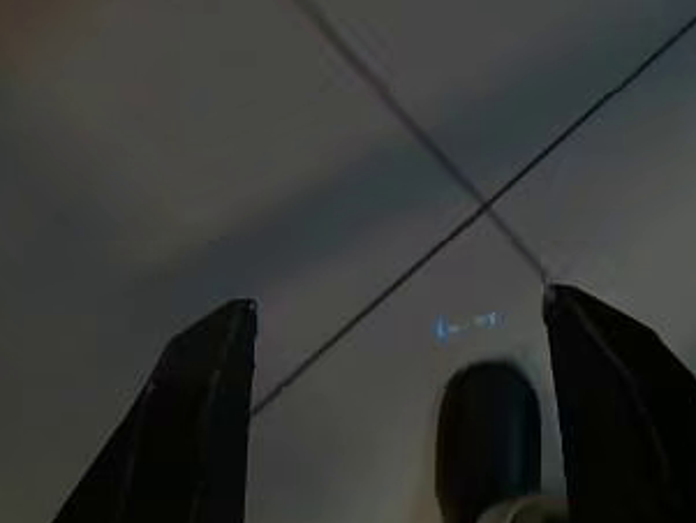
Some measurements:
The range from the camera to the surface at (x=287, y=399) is 0.647 meters.
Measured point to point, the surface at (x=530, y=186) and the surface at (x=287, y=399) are 0.222 meters apart.
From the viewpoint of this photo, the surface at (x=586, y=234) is 0.644 meters away.
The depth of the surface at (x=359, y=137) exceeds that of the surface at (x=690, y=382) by 0.556 meters.
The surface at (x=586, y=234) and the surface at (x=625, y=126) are 0.079 meters apart.
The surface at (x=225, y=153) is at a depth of 0.649 meters.
